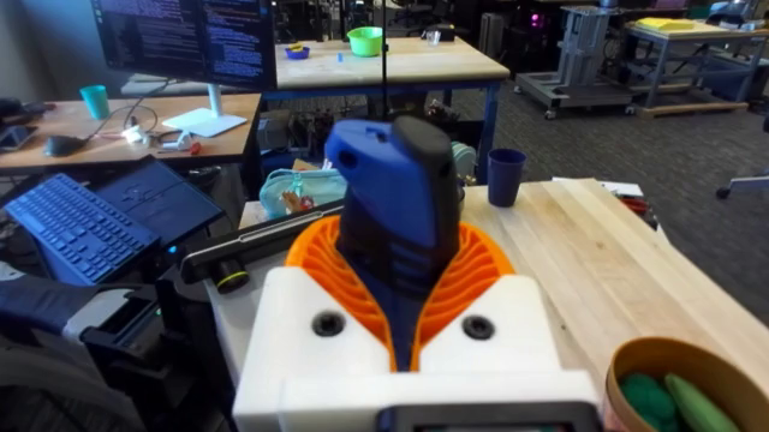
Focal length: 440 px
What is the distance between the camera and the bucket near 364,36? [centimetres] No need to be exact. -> 246 cm
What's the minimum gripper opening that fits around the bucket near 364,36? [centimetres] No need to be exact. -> 17 cm
